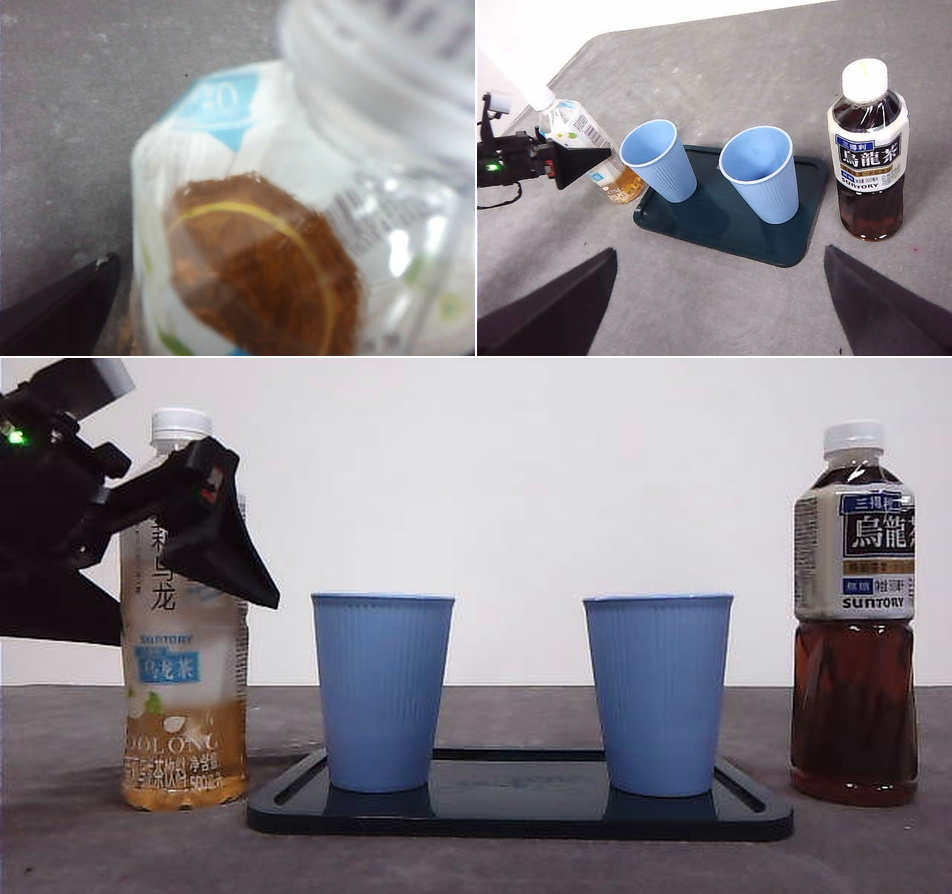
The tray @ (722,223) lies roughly 0.329 m from the fingertips.
